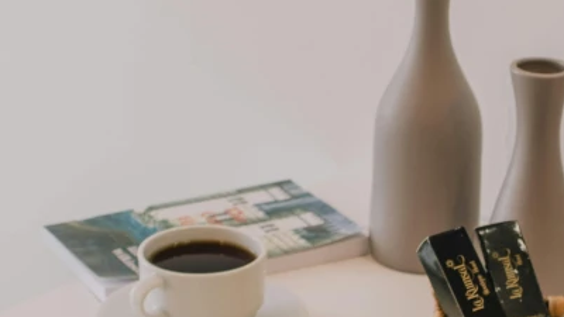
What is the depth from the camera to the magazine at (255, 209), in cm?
110.8
